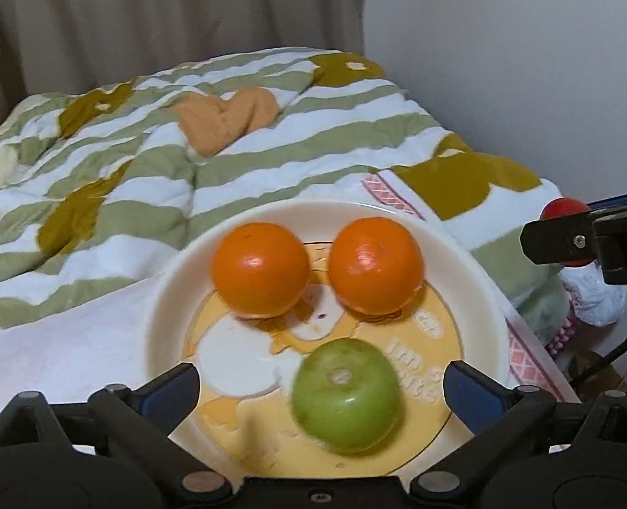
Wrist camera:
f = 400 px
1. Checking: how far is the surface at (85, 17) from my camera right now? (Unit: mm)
914 mm.
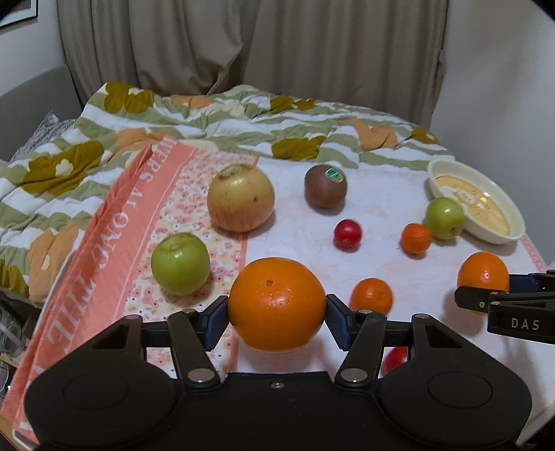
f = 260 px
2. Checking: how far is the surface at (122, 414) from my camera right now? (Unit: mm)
40 mm.
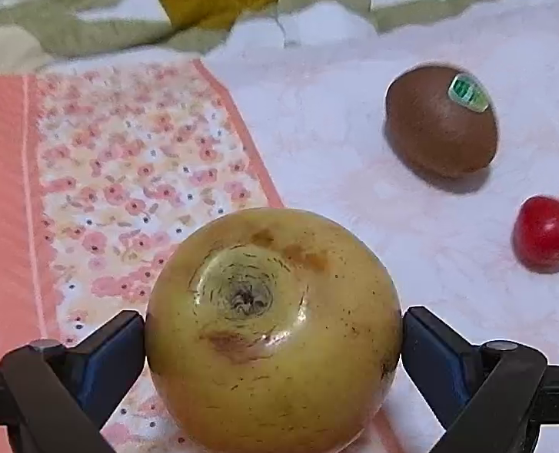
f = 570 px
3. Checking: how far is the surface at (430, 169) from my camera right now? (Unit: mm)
269 mm.
